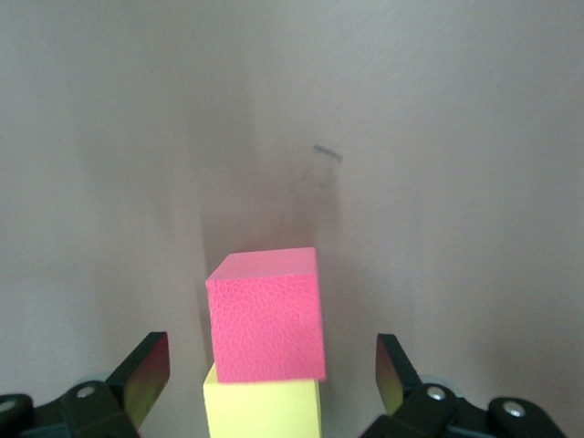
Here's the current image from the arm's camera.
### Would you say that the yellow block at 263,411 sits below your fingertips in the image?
Yes.

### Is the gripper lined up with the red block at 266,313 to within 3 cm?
yes

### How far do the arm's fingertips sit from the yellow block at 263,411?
Around 4.9 cm to the yellow block at 263,411.

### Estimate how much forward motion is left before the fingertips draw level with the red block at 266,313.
1.7 cm.

